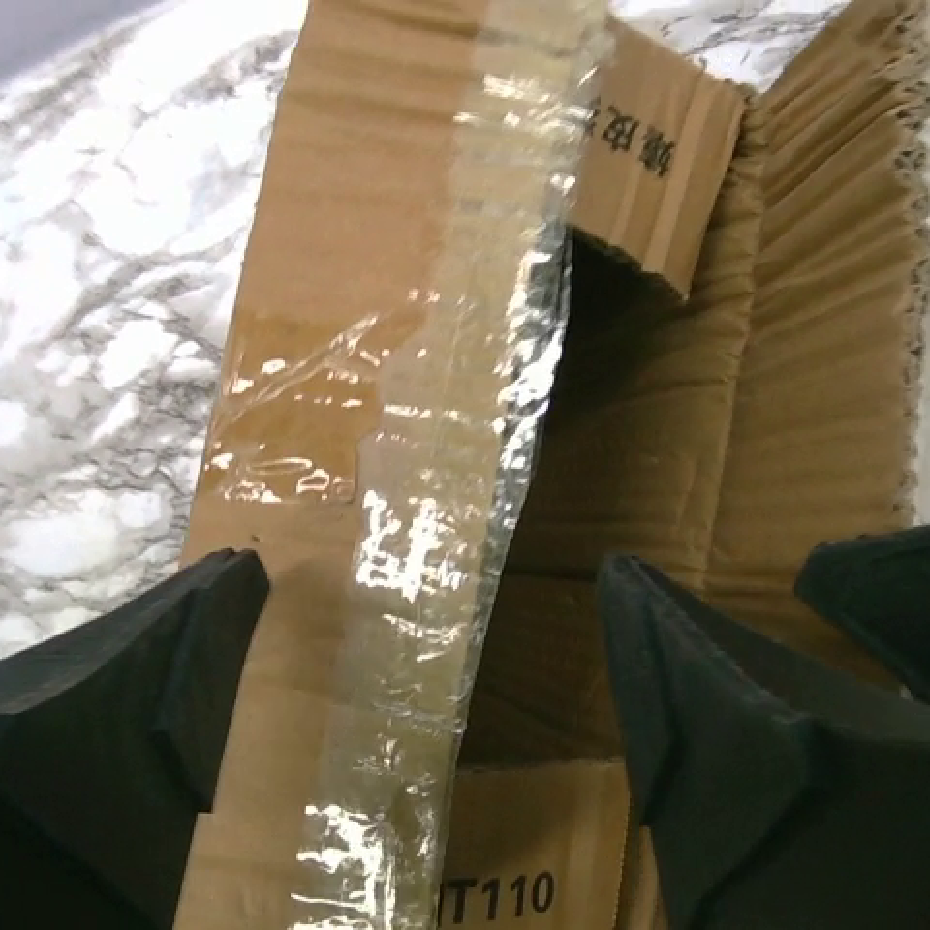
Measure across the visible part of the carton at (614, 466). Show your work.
Physical size ≈ 15.2 cm
Edges: (205, 454), (918, 476)
Size in pixels = √((918 - 205)² + (476 - 454)²) = 713 px
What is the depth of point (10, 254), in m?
0.525
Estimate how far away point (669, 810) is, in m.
0.106
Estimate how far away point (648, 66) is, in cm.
22.3
